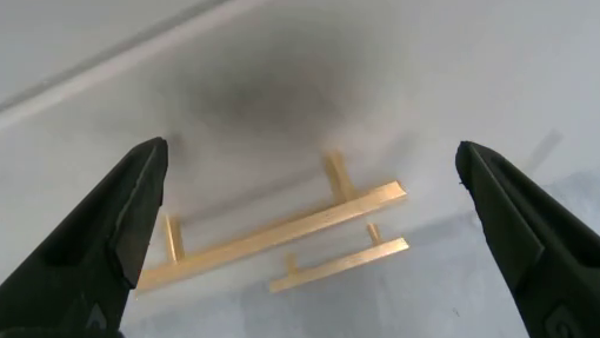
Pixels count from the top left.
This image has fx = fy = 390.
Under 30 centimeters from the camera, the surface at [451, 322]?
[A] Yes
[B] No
[B] No
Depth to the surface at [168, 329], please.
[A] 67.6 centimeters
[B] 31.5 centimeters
[A] 67.6 centimeters
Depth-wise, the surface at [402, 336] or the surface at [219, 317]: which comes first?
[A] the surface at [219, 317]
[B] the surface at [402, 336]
[B] the surface at [402, 336]
